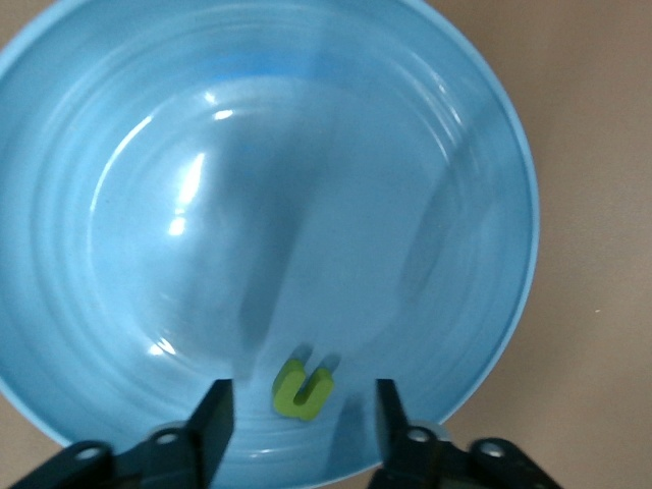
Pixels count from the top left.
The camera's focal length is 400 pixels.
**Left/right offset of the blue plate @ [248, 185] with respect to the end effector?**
Left: 0.019 metres

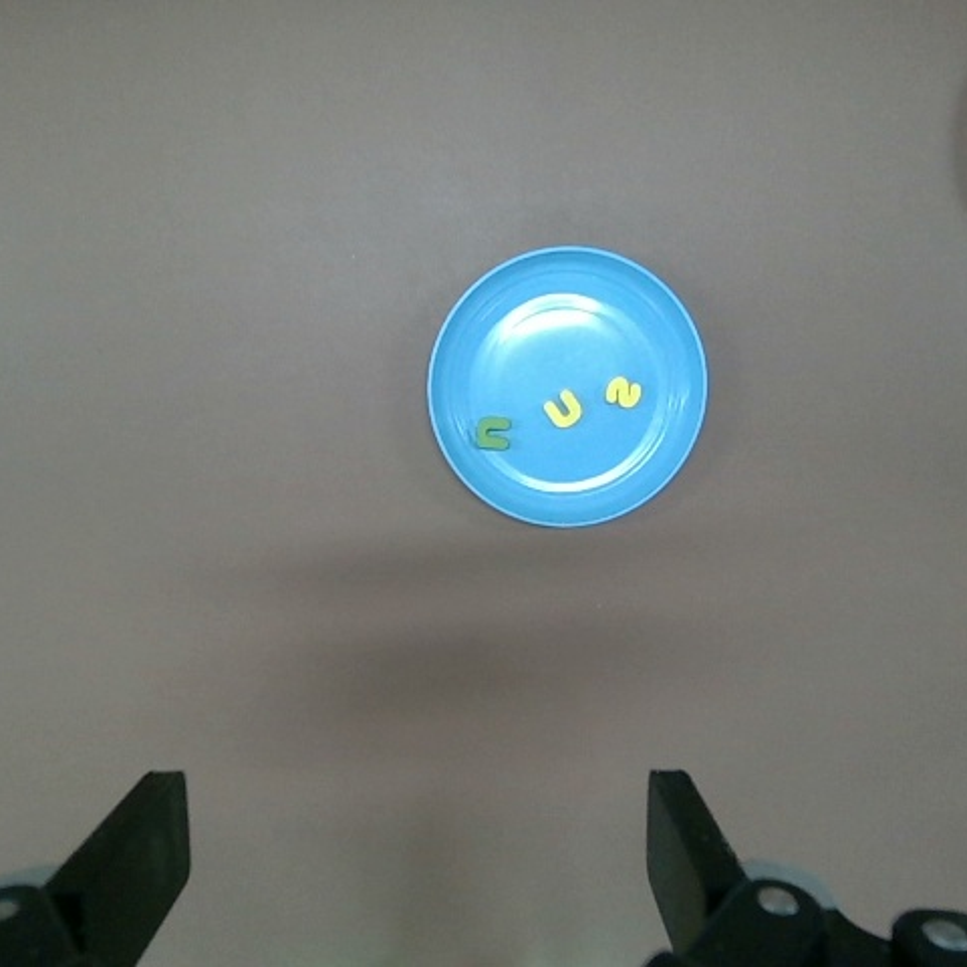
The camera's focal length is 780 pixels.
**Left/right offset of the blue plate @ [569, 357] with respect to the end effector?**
Right: 0.081 metres

